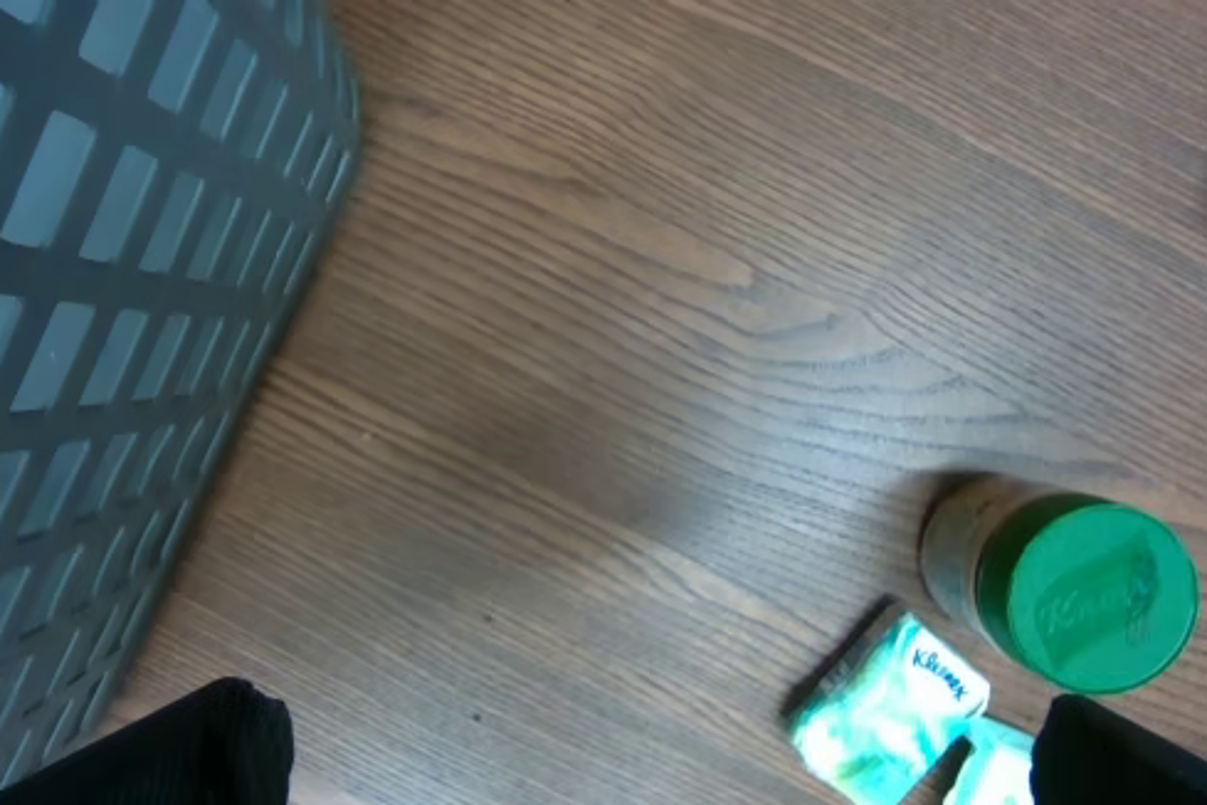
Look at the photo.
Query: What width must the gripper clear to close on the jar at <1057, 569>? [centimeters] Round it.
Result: approx. 6 centimeters
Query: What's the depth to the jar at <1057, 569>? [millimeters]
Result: approx. 263 millimeters
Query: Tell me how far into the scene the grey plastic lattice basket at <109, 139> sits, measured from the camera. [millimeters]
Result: approx. 161 millimeters
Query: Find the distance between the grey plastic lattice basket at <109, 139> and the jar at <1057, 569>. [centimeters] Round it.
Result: approx. 28 centimeters
